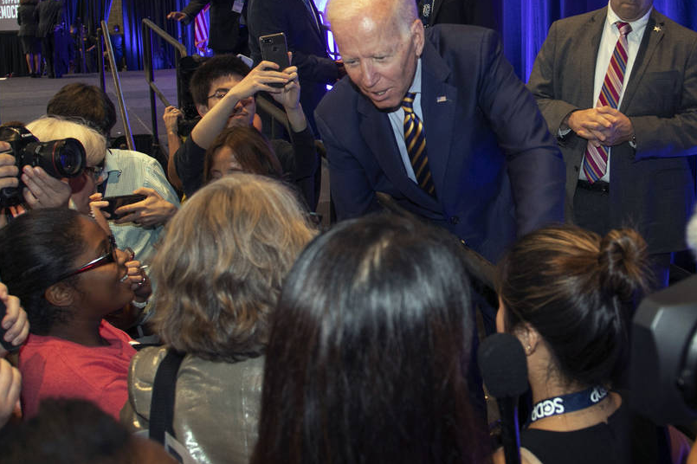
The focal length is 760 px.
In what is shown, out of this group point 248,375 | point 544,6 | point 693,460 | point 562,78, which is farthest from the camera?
point 544,6

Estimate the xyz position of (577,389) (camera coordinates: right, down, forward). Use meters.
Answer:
(0.38, 0.26, 1.27)

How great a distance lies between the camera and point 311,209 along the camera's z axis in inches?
132

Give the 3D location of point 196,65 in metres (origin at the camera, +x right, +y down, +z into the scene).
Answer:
(-0.85, -0.93, 4.27)

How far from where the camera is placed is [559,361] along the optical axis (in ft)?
4.23

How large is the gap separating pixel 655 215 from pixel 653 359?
2161 millimetres

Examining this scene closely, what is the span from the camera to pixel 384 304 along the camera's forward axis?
31.3 inches

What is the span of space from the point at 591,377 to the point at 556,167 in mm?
829

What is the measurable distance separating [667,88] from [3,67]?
18347mm

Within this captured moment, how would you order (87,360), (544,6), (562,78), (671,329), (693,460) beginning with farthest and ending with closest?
1. (544,6)
2. (562,78)
3. (87,360)
4. (693,460)
5. (671,329)

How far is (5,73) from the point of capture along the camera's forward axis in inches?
719

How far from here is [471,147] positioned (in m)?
2.11

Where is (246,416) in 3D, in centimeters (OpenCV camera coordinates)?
(-17, 31, 127)

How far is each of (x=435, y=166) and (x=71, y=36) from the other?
16.0m

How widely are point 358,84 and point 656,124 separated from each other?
1.19 metres

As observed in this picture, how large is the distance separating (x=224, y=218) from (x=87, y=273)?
1.85 feet

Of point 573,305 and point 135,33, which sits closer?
point 573,305

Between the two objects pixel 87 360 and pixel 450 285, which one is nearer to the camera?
pixel 450 285

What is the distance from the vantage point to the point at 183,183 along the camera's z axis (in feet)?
9.25

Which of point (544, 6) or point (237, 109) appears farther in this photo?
point (544, 6)

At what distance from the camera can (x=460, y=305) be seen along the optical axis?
2.79 ft

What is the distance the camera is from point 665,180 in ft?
9.01

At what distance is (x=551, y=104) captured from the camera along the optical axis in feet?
9.16
